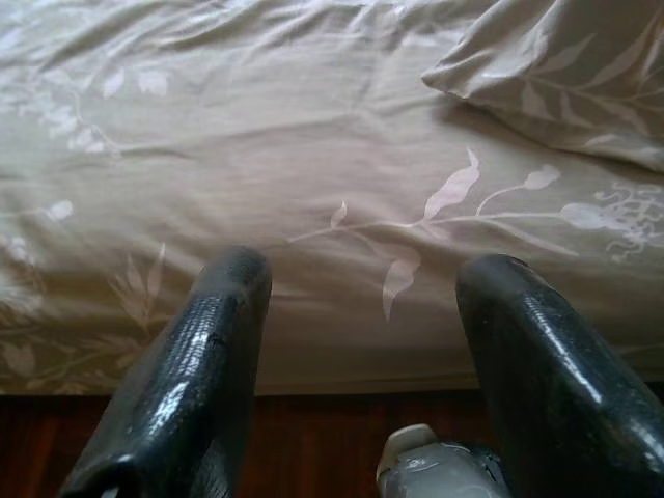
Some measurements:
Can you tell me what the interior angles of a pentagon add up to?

540 degrees

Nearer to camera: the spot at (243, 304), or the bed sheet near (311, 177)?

The spot at (243, 304).

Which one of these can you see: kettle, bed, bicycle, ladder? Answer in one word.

Bed

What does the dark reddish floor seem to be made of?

Wood

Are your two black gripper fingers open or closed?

Open, spread apart

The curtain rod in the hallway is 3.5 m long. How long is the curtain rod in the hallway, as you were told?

3.5 m

